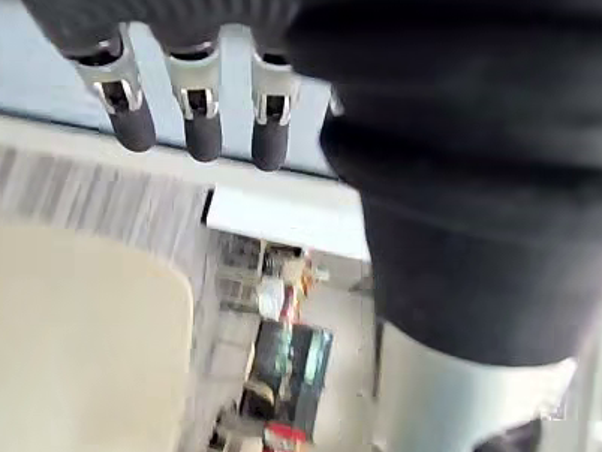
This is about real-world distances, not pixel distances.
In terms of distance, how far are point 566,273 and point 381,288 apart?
0.041m

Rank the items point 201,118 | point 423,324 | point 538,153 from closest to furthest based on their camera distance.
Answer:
point 538,153
point 423,324
point 201,118

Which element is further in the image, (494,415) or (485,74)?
(494,415)

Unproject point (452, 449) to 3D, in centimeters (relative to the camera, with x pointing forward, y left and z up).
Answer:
(12.2, -3.8, -5.7)

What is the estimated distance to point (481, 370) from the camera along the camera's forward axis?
106mm

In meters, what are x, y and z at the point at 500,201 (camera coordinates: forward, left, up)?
(0.053, -0.022, 0.003)

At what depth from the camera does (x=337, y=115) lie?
0.211 ft

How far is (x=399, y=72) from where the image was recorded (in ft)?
0.167

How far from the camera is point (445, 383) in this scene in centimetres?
11.1

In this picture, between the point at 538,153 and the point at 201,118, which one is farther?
the point at 201,118

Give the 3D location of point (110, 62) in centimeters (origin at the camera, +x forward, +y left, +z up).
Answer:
(10.6, 4.7, 4.0)

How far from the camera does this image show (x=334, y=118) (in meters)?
0.065

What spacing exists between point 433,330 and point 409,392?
0.025 meters

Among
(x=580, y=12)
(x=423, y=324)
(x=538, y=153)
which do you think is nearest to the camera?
(x=580, y=12)

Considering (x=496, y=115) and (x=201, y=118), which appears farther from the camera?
(x=201, y=118)

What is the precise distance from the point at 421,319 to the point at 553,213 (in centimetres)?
4.8

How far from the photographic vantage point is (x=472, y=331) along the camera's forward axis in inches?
3.90

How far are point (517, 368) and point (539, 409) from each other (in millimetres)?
23

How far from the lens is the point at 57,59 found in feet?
1.184

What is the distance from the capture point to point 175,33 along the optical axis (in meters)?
0.066

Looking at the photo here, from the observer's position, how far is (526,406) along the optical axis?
114 mm

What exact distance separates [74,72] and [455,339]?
37.4 centimetres

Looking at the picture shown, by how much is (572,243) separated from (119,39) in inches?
3.57
